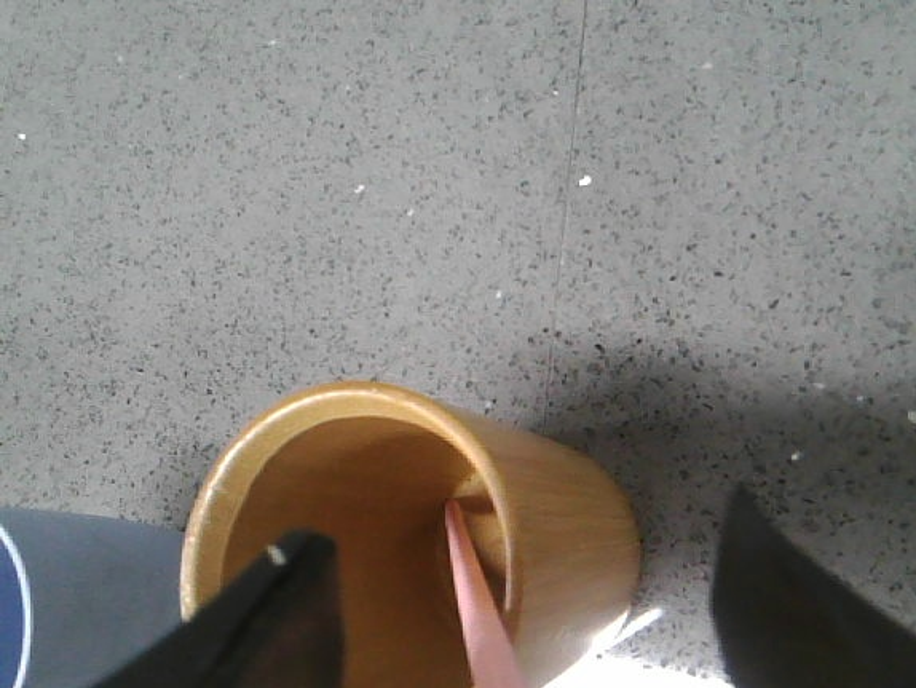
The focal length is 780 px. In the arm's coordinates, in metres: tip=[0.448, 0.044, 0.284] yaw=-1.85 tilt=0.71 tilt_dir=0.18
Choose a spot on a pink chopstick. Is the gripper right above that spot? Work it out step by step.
Pink chopstick: pixel (482, 631)
Spot straight below the gripper: (700, 573)
Gap right in the image ≈ -0.016 m
Gap up in the image ≈ -0.009 m
Image right, in the arm's axes = (cos(yaw), sin(yaw)) = (cos(-1.85), sin(-1.85)) = (-0.276, -0.961)
Image up, in the arm's axes = (-sin(yaw), cos(yaw)) = (0.961, -0.276)
Move = gap right × image right + gap up × image up = -0.016 × (-0.276, -0.961) + (-0.009) × (0.961, -0.276) = (-0.004, 0.018) m
New position = tip + move = (0.448, 0.044) + (-0.004, 0.018) = (0.444, 0.062) m
Length of the move = √((-0.004)² + 0.018²) = 0.018 m
Lined up (within 0.02 m)? 0.018 < 0.02, so yes
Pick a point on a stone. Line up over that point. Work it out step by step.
Stone: pixel (568, 240)
Spot straight below the gripper: (700, 573)
Gap right in the image ≈ -0.039 m
Gap up in the image ≈ 0.125 m
Image right, in the arm's axes = (cos(yaw), sin(yaw)) = (cos(-1.85), sin(-1.85)) = (-0.276, -0.961)
Image up, in the arm's axes = (-sin(yaw), cos(yaw)) = (0.961, -0.276)
Move = gap right × image right + gap up × image up = -0.039 × (-0.276, -0.961) + 0.125 × (0.961, -0.276) = (0.131, 0.003) m
New position = tip + move = (0.448, 0.044) + (0.131, 0.003) = (0.579, 0.047) m
Length of the move = √(0.131² + 0.003²) = 0.131 m
Lined up already (within 0.02 m)? 0.131 ≥ 0.02, so no
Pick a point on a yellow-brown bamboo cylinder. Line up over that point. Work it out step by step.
Yellow-brown bamboo cylinder: pixel (551, 525)
Spot straight below the gripper: (700, 573)
Gap right in the image ≈ -0.015 m
Gap up in the image ≈ 0.011 m
Image right, in the arm's axes = (cos(yaw), sin(yaw)) = (cos(-1.85), sin(-1.85)) = (-0.276, -0.961)
Image up, in the arm's axes = (-sin(yaw), cos(yaw)) = (0.961, -0.276)
Move = gap right × image right + gap up × image up = -0.015 × (-0.276, -0.961) + 0.011 × (0.961, -0.276) = (0.015, 0.011) m
New position = tip + move = (0.448, 0.044) + (0.015, 0.011) = (0.463, 0.055) m
Length of the move = √(0.015² + 0.011²) = 0.019 m
Lined up already (within 0.02 m)? 0.019 < 0.02, so yes
